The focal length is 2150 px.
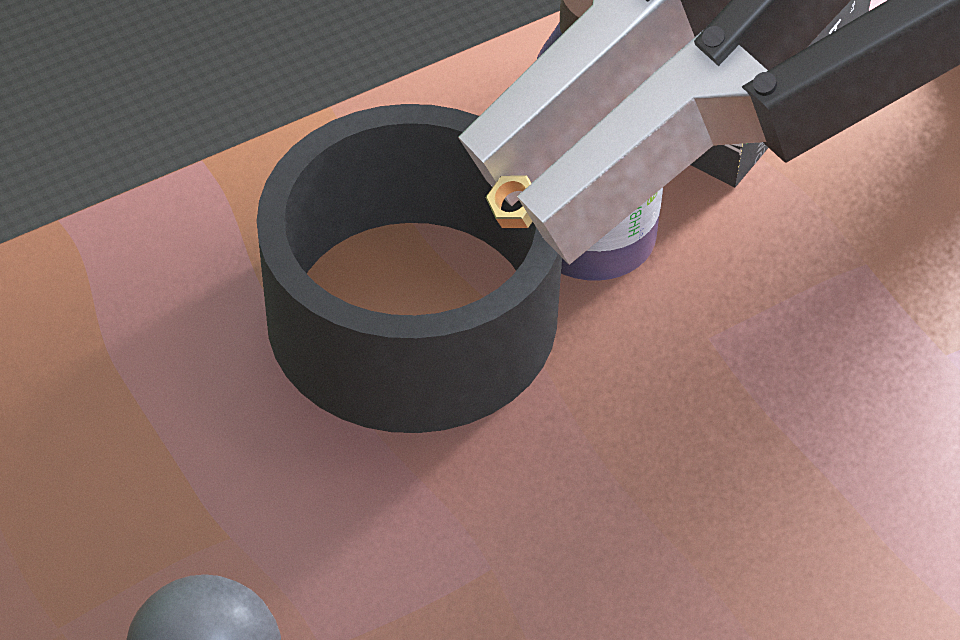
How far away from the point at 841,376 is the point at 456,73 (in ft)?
0.58

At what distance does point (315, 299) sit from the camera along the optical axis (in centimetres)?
62.7

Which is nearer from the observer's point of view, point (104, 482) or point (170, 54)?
point (104, 482)

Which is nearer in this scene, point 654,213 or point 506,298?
point 506,298

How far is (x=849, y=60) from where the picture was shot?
0.42m

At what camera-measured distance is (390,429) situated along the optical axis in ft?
2.15

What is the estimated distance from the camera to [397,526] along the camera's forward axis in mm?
637

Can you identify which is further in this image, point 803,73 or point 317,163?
point 317,163

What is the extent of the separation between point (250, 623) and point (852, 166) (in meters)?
0.28

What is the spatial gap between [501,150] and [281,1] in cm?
138.7

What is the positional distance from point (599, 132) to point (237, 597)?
205 millimetres

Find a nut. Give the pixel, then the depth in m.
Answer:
(500, 193), 0.443 m

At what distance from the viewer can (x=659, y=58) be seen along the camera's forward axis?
452 millimetres

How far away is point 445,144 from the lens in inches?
26.63

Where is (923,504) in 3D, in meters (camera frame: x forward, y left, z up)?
(0.644, -0.133, -0.055)

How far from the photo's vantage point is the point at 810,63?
0.42 meters

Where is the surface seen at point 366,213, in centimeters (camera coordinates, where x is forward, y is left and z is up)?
(70.0, 3.7, 3.5)

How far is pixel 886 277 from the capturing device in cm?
69.8
